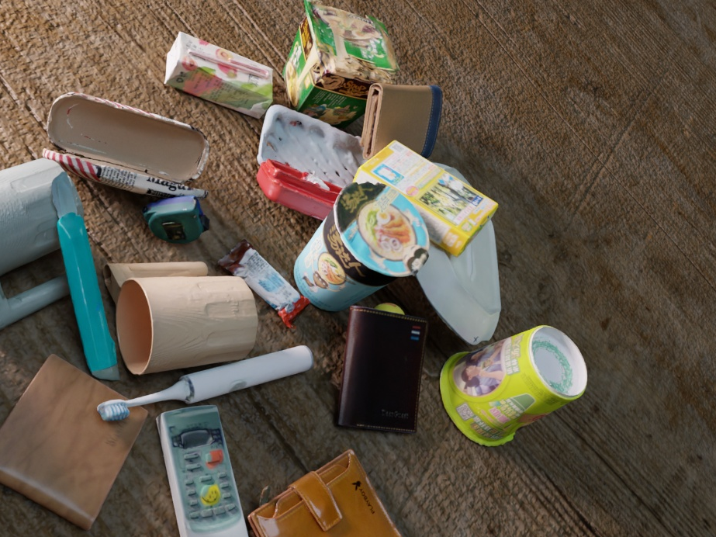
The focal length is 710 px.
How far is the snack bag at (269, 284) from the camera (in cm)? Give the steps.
Opposite edges: (230, 251), (299, 313)
Physical size: about 9.6 cm
Apparent size = sqrt((299 - 230)^2 + (313 - 251)^2) = 93 px
Distance = focal length * physical size / apparent size = 710 * 9.6 / 93 = 73.3 cm
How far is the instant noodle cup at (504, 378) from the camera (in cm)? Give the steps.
Opposite edges: (445, 409), (585, 362)
Physical size: about 15.9 cm
Apparent size = sqrt((585 - 445)^2 + (409 - 362)^2) = 148 px
Distance = focal length * physical size / apparent size = 710 * 15.9 / 148 = 76.3 cm
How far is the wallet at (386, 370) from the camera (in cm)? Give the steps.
Opposite edges: (389, 312), (375, 430)
Physical size: about 12.3 cm
Apparent size = sqrt((389 - 375)^2 + (430 - 312)^2) = 119 px
Distance = focal length * physical size / apparent size = 710 * 12.3 / 119 = 73.4 cm
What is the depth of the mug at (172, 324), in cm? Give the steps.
Opposite edges: (115, 318), (258, 318)
Physical size: about 13.0 cm
Apparent size = 258 - 115 = 143 px
Distance = focal length * physical size / apparent size = 710 * 13.0 / 143 = 64.5 cm
